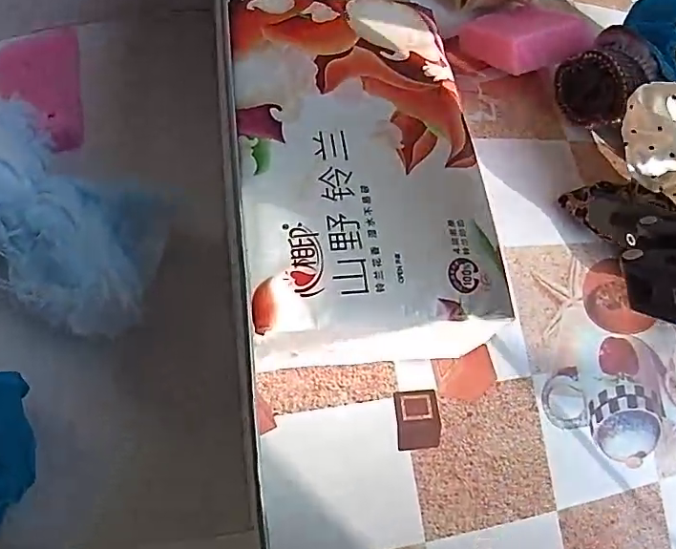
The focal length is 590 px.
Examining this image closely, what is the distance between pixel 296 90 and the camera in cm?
21.5

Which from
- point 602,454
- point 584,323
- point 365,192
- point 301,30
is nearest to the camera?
point 365,192

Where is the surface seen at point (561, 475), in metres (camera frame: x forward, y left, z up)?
(0.246, -0.106, -0.087)

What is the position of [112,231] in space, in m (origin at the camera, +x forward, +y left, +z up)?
(0.213, 0.085, 0.019)

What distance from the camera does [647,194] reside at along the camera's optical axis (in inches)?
10.93

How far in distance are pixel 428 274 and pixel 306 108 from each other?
0.248 feet

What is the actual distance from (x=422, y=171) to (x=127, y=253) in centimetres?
11.4

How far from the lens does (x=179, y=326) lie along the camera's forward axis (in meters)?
0.240

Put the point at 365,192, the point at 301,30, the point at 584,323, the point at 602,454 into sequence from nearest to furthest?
the point at 365,192
the point at 301,30
the point at 602,454
the point at 584,323

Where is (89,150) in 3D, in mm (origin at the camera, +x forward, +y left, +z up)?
(263, 117, 65)

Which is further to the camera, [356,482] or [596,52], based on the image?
[596,52]

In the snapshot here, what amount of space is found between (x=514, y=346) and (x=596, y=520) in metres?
0.092

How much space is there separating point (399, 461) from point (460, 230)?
0.101m

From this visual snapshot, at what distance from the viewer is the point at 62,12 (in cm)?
28.0

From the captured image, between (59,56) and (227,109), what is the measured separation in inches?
5.89

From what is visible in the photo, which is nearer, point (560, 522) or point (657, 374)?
point (560, 522)

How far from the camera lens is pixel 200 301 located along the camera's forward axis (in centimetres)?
24.6

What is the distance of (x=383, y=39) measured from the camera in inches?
9.11

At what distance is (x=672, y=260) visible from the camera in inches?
6.46

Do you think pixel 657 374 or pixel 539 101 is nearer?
pixel 657 374

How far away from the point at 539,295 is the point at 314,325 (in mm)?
139

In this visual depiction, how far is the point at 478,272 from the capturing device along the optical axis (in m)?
0.202

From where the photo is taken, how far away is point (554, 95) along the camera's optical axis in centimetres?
32.7
